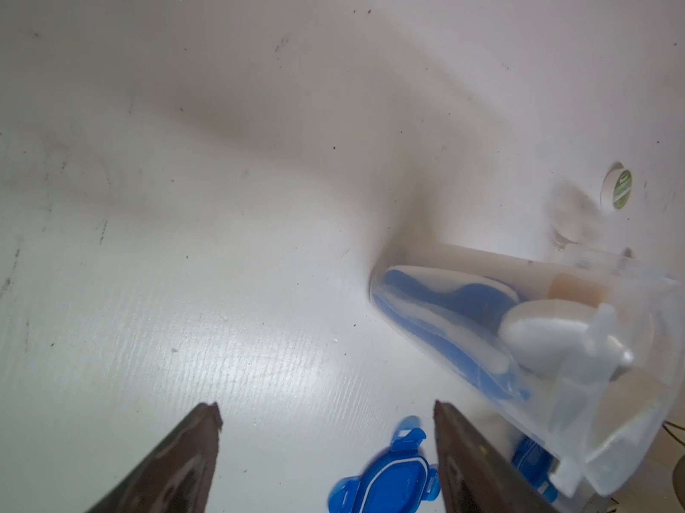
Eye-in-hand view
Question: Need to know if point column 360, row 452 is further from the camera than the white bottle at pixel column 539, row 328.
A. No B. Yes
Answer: B. Yes

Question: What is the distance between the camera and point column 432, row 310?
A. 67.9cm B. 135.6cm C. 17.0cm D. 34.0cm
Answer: C. 17.0cm

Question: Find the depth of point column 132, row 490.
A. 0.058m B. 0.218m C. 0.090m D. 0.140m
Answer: A. 0.058m

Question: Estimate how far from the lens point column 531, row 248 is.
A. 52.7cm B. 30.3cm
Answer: B. 30.3cm

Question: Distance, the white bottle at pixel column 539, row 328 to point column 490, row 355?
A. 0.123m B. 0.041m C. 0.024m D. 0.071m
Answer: C. 0.024m

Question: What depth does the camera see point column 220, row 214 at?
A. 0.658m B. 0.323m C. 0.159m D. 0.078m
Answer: C. 0.159m

